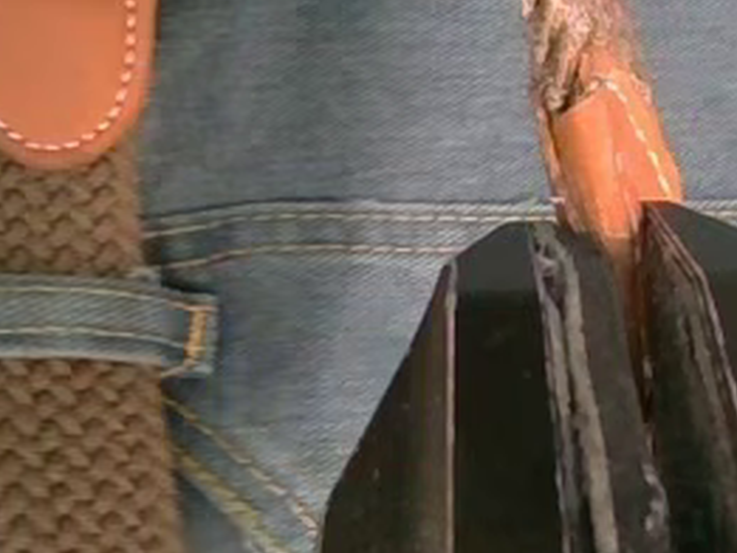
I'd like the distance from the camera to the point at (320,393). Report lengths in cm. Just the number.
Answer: 20.3
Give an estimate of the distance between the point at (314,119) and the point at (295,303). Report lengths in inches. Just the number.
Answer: 1.3
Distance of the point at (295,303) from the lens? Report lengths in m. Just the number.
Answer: 0.203
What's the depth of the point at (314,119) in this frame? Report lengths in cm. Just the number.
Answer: 20.7
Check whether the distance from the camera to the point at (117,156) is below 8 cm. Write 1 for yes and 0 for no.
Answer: 0
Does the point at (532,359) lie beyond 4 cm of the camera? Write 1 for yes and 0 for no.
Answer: 1
